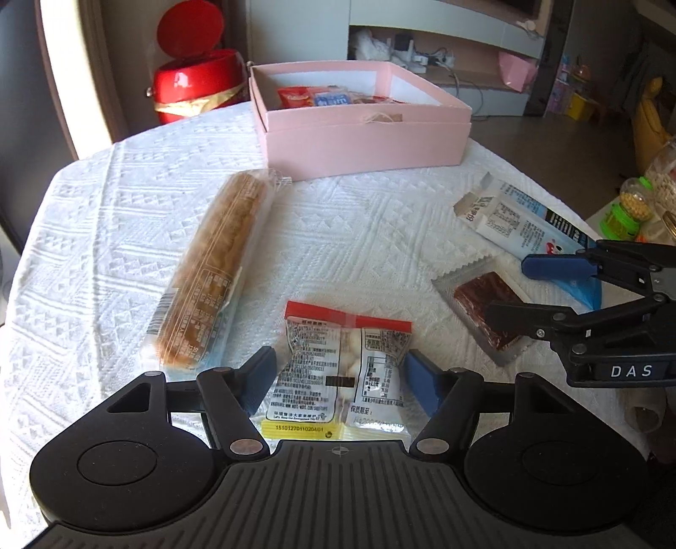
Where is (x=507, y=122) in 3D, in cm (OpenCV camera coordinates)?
(125.6, -116.3, 190.6)

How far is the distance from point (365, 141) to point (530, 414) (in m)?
0.24

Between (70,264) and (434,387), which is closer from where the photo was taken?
(434,387)

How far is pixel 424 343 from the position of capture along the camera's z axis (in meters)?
0.17

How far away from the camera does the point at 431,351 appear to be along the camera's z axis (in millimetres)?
169

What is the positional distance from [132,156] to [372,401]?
0.38 metres

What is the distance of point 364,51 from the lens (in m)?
1.27

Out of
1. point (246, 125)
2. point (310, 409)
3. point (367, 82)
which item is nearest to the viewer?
point (310, 409)

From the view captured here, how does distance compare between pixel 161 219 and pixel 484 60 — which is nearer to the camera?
pixel 161 219

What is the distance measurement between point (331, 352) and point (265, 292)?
0.07 meters

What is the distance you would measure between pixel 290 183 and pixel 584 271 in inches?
9.53

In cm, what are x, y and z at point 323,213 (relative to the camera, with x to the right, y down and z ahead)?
(-1.1, -5.0, 23.9)

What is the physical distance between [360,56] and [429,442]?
166.6cm

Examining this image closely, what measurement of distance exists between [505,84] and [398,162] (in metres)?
2.39

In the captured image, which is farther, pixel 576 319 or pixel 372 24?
pixel 372 24

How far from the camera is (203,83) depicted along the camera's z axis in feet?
1.92

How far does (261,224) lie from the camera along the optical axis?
8.41 inches

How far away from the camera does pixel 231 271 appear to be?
174mm

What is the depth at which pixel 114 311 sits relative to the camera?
172mm

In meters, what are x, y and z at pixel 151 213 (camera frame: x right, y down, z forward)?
(-0.162, -0.056, 0.236)

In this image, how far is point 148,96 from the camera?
60.4 centimetres

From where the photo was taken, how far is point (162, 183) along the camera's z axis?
10.38 inches

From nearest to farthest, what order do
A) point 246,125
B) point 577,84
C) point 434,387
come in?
point 434,387, point 246,125, point 577,84
